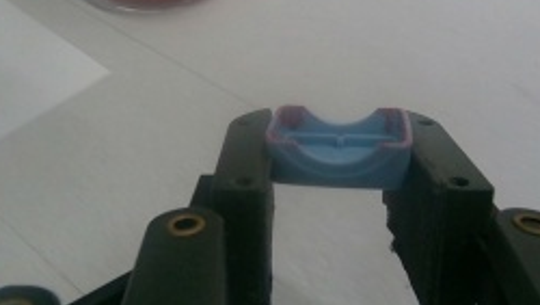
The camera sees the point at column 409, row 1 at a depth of 24.8 centimeters.
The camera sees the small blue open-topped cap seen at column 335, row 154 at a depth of 7.5 centimeters.
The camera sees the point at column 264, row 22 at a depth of 23.0 centimeters.
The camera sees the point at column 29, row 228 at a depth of 15.3 centimeters.
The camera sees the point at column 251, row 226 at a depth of 6.4 centimeters.
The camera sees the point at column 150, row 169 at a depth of 17.0 centimeters.
